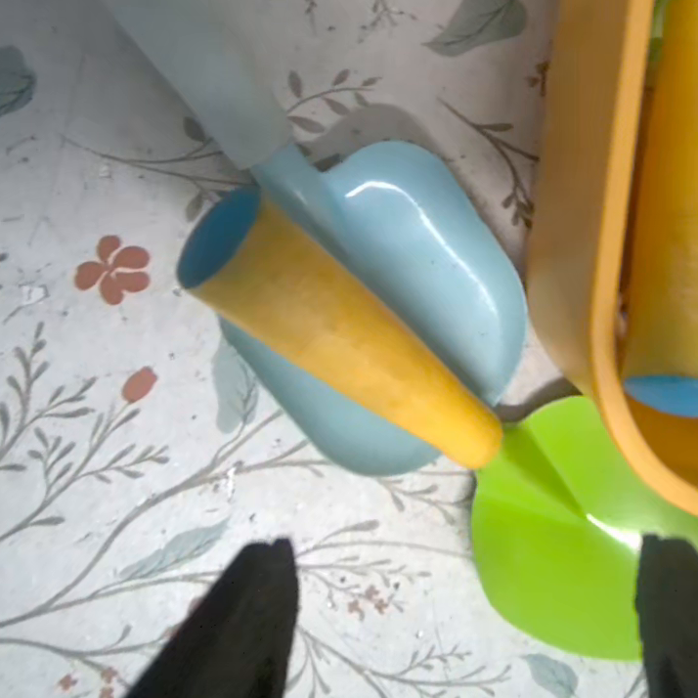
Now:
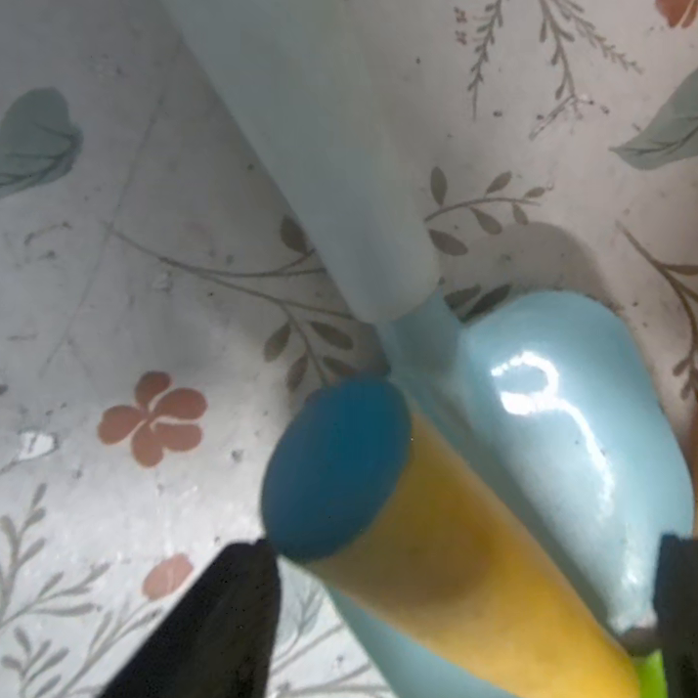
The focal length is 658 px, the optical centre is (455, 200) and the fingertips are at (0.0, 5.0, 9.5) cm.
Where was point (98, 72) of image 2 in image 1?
[40, 31]
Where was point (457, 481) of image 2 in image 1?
[299, 240]
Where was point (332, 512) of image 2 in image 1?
[213, 256]
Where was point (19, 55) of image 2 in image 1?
out of view
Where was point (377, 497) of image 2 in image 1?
[238, 239]
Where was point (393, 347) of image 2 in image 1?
[263, 182]
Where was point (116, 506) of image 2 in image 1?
[95, 335]
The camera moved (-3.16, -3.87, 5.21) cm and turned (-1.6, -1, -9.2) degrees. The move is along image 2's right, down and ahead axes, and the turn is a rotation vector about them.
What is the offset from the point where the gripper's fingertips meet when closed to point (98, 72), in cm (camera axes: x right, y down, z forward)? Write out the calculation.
In image 1: (40, 31)
Lens distortion: small
With the camera's turn undone = (40, 31) rotated by (1.6, 1, 9.2) degrees = (86, -50)
Disparity in y = -50 - 72 = -122 px
Pixels from centre = -50 - 200 = -250 px
Depth = (focal length * move down - pixels from centre * move ahead) / disparity = (658 * (-3.87) - (-250) * 5.21) / (-122) = (-2546.46 - (-1302.5)) / (-122) = -1243.96 / (-122) = 10.2 cm
Right of the camera = (x - centre x) * depth / focal length = (98 - 455) * 10.2 / 658 = -5.5 cm
Down from the camera = (y - centre y) * depth / focal length = (72 - 200) * 10.2 / 658 = -2.0 cm
From the fingertips = (right, down, depth) - fingertips = (-5.5, -2.0, 10.2) - (0.0, 5.0, 9.5) = (-5.5, -7.0, 0.7) cm
Is that point where the fingertips would close? no
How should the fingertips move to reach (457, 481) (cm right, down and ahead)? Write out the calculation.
In image 1: (299, 240)
Lens distortion: small
With the camera's turn undone = (299, 240) rotated by (1.6, 1, 9.2) degrees = (308, 197)
Disparity in y = 197 - 481 = -284 px
Pixels from centre = 197 - 200 = -3 px
Depth = (focal length * move down - pixels from centre * move ahead) / disparity = (658 * (-3.87) - (-3) * 5.21) / (-284) = (-2546.46 - (-15.63)) / (-284) = -2530.83 / (-284) = 8.9 cm
Right of the camera ≈ 0.0 cm
Down from the camera ≈ 3.6 cm
From the fingertips = (right, down, depth) - fingertips = (0.0, 3.6, 8.9) - (0.0, 5.0, 9.5) = (0.0, -1.4, -0.6) cm
Is that point where the fingertips would close? maybe
